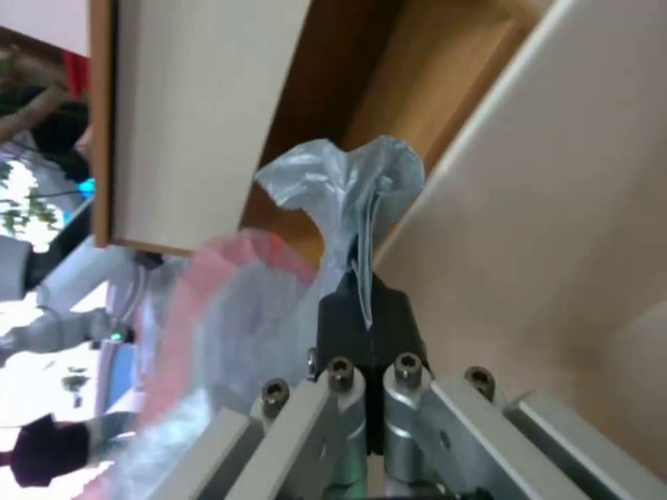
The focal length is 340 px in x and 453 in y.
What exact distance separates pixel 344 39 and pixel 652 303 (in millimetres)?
589

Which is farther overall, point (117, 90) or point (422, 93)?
point (422, 93)

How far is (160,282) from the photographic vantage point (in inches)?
44.44

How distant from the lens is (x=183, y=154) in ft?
1.27

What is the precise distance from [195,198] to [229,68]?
0.14 metres

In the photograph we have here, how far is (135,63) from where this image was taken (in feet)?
1.02

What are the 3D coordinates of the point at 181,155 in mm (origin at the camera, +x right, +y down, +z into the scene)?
(-176, -83, 387)

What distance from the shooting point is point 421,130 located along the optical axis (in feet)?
1.59

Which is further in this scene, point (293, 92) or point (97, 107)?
point (293, 92)

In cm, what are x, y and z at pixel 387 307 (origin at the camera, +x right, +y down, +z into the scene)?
(1.9, 1.5, 12.3)

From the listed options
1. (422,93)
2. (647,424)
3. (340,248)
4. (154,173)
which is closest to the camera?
(340,248)

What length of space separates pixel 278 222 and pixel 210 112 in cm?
23.5

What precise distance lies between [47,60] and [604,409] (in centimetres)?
139.0

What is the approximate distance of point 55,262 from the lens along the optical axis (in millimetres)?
1189

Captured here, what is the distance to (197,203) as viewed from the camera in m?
0.44

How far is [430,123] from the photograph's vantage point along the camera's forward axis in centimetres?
47.2

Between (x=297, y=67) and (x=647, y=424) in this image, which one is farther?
(x=297, y=67)

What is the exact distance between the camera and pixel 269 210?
0.58 metres

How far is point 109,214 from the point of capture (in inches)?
15.83

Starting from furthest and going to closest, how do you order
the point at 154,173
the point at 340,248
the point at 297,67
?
the point at 297,67, the point at 154,173, the point at 340,248

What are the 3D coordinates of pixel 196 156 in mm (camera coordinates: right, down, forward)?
(-161, -83, 393)

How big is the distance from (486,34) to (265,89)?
0.27m

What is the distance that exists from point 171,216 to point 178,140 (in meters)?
0.09
